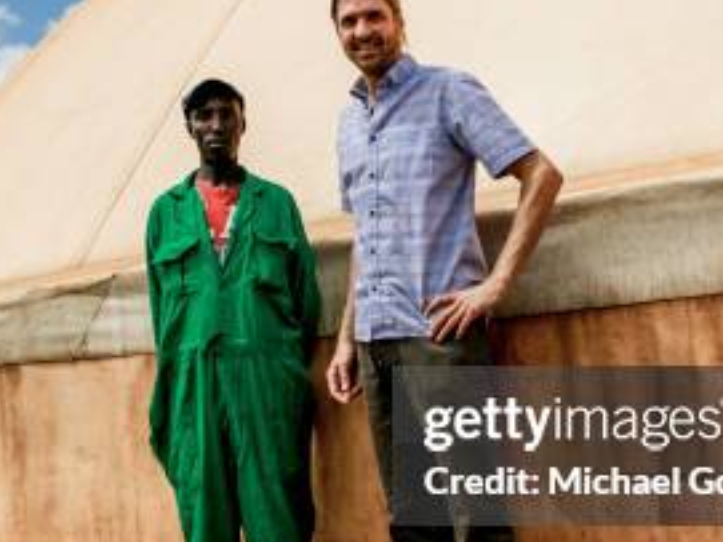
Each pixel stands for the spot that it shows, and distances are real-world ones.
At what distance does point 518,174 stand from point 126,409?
5.01 feet

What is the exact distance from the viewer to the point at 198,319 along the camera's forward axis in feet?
9.59

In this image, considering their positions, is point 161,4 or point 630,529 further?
point 161,4

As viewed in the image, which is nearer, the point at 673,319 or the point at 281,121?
the point at 673,319

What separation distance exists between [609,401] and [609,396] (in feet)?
0.04

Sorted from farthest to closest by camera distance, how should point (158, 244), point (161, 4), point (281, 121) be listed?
point (161, 4)
point (281, 121)
point (158, 244)

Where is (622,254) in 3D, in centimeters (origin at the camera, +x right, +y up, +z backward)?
(61, 4, -270)

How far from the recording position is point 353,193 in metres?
2.69

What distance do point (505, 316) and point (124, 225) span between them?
5.20 ft

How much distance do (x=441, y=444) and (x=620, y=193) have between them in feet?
2.45

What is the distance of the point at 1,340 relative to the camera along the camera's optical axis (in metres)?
3.74

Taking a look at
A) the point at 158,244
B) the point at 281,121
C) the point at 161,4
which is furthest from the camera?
the point at 161,4

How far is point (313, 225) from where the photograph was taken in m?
3.32

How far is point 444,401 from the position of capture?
2541 millimetres

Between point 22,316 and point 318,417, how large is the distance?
1223mm

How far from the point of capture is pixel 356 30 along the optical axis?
2590 mm

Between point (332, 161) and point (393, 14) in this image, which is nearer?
point (393, 14)

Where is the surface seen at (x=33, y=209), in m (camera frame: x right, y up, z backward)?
(-1.33, 0.25, -4.36)

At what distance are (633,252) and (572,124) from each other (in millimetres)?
527

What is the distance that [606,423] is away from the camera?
2717 mm

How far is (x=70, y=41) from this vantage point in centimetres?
586

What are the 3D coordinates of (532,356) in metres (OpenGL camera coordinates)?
(0.41, -0.21, -2.78)

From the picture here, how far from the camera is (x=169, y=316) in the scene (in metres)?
2.98
